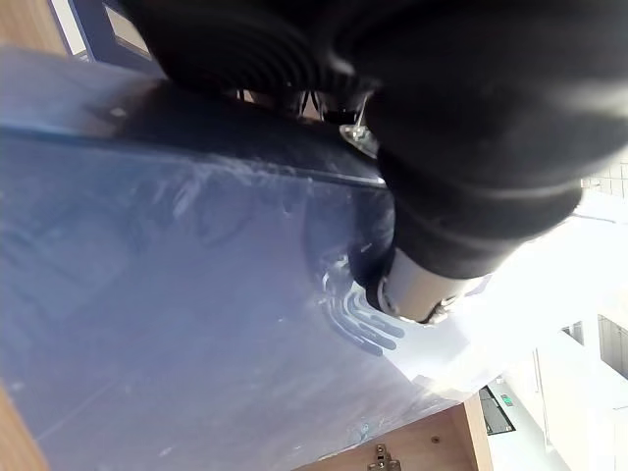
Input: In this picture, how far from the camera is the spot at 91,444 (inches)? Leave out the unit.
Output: 3.8
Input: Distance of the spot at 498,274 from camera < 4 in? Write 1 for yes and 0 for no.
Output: 0
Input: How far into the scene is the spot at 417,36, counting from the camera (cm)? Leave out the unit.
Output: 4.2
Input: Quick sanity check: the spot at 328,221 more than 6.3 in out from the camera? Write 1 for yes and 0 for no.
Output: 0
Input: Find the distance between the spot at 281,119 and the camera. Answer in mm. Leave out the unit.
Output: 90
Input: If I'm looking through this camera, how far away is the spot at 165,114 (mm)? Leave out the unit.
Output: 68
